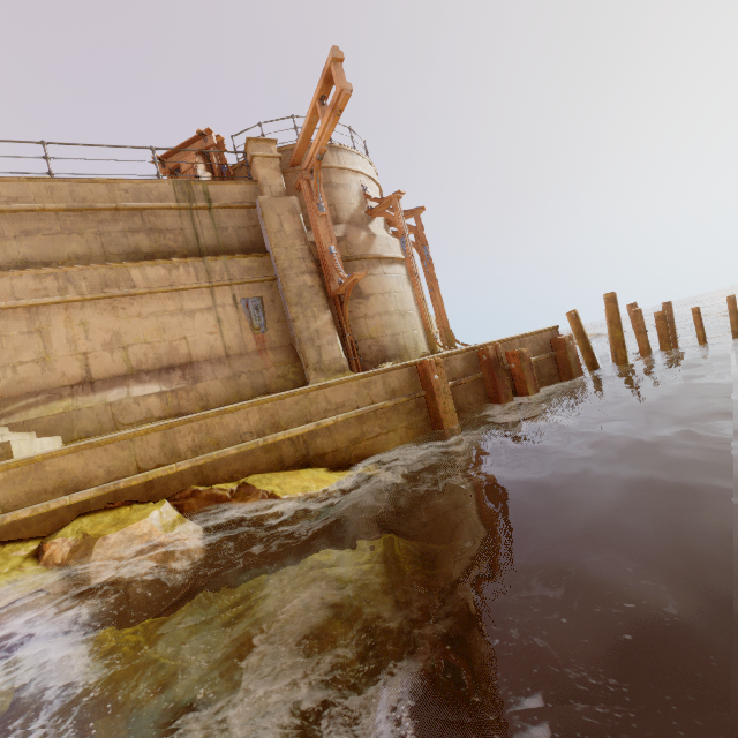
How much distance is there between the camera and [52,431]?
279 inches

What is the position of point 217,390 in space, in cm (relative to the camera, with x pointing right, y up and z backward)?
(-347, -49, -844)

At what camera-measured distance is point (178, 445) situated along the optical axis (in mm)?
5855

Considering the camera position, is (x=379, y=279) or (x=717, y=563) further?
(x=379, y=279)

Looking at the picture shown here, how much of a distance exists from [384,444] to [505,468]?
236 centimetres

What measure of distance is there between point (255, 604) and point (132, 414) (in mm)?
5959

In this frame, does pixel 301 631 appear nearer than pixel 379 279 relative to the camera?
Yes

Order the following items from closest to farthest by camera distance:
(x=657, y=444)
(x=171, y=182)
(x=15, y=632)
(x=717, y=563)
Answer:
(x=717, y=563), (x=15, y=632), (x=657, y=444), (x=171, y=182)

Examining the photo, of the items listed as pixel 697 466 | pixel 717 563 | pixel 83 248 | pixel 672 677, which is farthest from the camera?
pixel 83 248

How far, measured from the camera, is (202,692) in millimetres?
2492

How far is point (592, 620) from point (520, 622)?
0.54m

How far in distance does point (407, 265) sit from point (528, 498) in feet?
24.5

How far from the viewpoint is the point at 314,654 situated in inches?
102

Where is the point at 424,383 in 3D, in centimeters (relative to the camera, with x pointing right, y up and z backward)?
(118, -30, -777)

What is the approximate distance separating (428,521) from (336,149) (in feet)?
35.5

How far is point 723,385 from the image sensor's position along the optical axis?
8953 millimetres

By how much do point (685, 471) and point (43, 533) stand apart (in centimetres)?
883

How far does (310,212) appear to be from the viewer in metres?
10.1

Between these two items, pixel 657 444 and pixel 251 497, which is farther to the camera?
pixel 657 444

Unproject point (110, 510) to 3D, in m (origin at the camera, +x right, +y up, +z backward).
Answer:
(-3.72, -2.03, -5.30)

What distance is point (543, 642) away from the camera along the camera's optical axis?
286cm

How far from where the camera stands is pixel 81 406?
7348 mm

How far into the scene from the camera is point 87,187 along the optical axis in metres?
8.41
